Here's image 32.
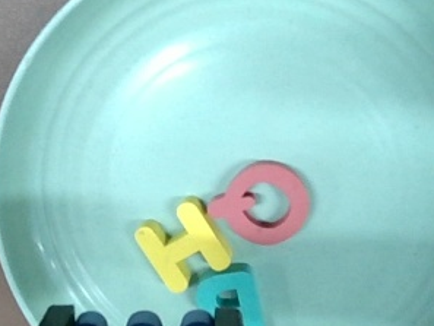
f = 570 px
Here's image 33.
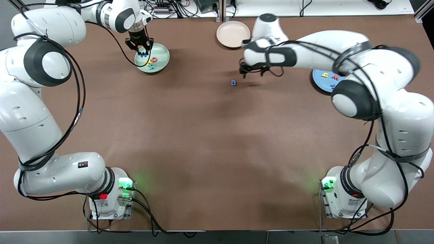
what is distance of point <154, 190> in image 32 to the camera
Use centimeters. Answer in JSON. {"value_cm": 23.0}
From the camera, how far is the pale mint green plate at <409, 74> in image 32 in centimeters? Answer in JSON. {"value_cm": 20.8}
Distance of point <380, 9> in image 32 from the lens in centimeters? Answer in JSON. {"value_cm": 19.9}
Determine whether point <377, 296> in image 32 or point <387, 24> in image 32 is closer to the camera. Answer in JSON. {"value": "point <387, 24> in image 32"}
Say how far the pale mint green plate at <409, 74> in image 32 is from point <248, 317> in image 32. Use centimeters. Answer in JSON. {"value_cm": 11.4}
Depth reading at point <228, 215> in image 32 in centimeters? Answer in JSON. {"value_cm": 22.7}
